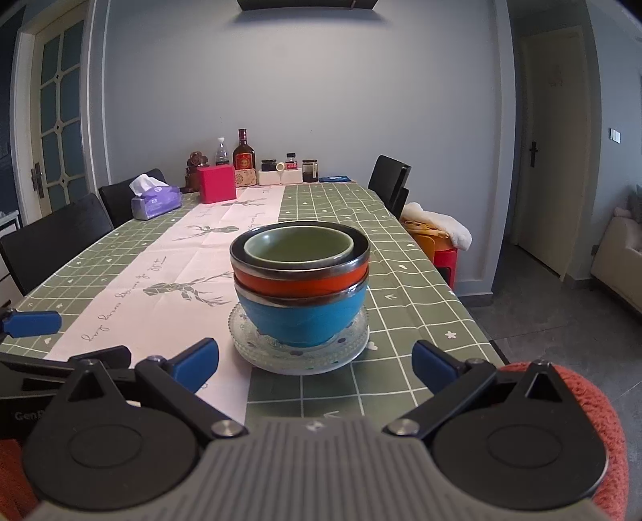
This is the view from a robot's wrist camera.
distance from camera to the orange bowl located at (301, 285):
23 cm
camera depth of the green bowl located at (299, 247):
31 cm
range the green bowl located at (299, 247) to the blue bowl located at (301, 321):
9 cm
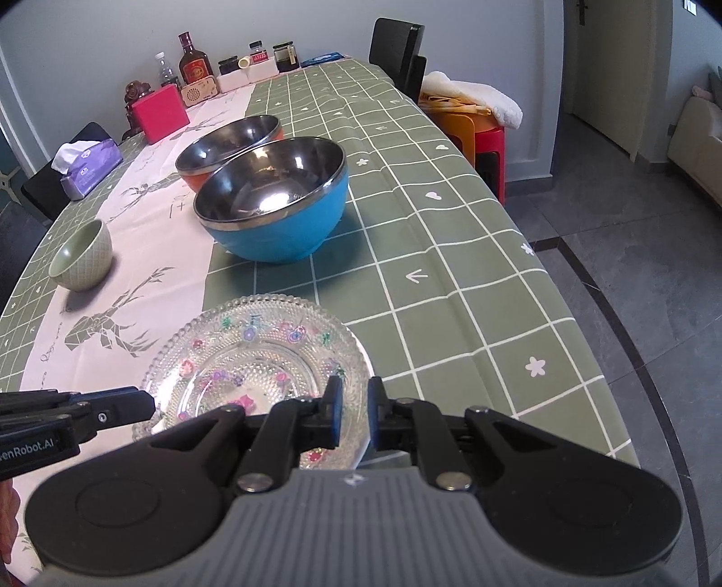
distance from camera to the tissue pack located at (88, 167):
56 cm
camera depth of the pink box located at (160, 113):
63 cm
range the green checked tablecloth located at (451, 253) to the tissue pack located at (88, 167):
81 cm
